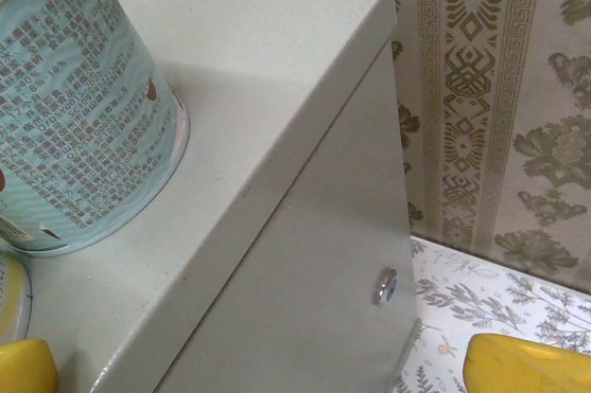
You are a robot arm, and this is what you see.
Input: Relative to the gripper, how far over to the left or right is the pale blue can at pixel (51, 126)?
Output: 4.8cm left.
Input: By how much should the gripper move forward to bring its tips level with the pale blue can at pixel (51, 126)?
Output: 2.4cm.
